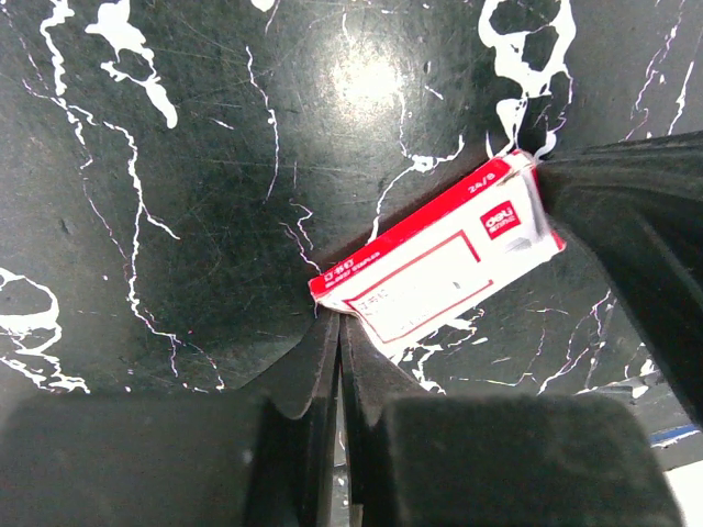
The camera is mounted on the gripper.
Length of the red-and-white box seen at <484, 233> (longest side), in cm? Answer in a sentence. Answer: From one end to the other, the red-and-white box seen at <484, 233> is roughly 6.4 cm.
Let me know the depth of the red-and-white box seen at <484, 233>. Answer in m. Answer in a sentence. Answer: The red-and-white box seen at <484, 233> sits 0.126 m from the camera.
